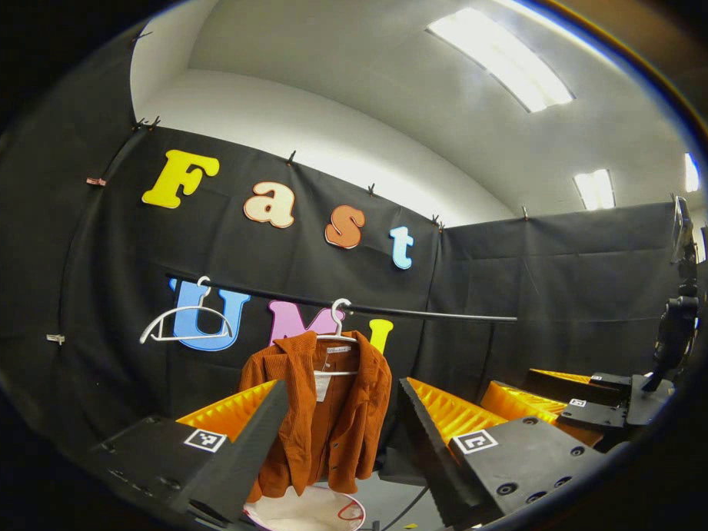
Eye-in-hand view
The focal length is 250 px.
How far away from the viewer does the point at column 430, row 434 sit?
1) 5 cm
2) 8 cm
2)
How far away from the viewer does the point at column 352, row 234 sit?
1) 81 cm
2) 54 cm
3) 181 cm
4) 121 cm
4)
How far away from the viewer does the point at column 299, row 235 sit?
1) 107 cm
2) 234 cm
1)
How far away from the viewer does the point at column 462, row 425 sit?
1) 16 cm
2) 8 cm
2)
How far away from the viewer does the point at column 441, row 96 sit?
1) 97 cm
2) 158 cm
2)
